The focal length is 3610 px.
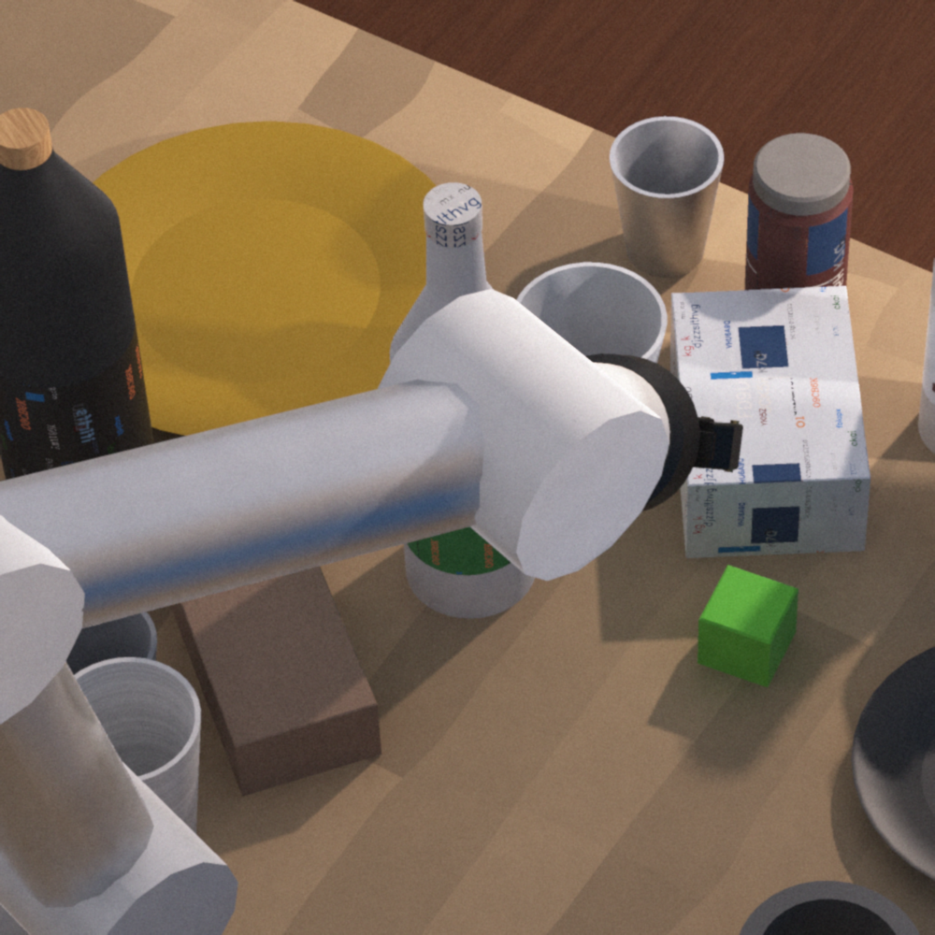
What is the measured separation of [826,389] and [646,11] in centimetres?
171.2

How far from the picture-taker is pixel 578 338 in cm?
215.5

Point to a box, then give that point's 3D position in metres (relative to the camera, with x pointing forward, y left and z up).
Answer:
(785,418), at (2.060, -0.182, 0.028)

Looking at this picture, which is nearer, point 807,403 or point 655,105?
point 807,403

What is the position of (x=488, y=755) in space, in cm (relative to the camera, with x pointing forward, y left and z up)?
(199.8, -1.2, -16.0)

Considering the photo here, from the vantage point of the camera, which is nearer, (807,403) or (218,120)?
(807,403)

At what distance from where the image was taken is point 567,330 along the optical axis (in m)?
2.15

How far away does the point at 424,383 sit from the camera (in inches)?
61.77

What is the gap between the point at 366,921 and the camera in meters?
1.93

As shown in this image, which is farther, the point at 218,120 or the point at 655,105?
the point at 655,105

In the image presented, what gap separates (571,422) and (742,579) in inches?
19.48

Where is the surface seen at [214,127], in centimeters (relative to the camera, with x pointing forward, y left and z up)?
(229.7, 16.1, 21.6)

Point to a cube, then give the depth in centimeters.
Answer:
(747, 625), 199.7 centimeters

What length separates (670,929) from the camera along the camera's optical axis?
1.92 m

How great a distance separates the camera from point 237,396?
2162mm

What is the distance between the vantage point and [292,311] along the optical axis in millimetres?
2211

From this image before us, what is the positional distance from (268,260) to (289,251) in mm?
15

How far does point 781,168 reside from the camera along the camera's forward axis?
210.6 centimetres

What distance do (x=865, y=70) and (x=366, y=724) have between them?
1.83 meters
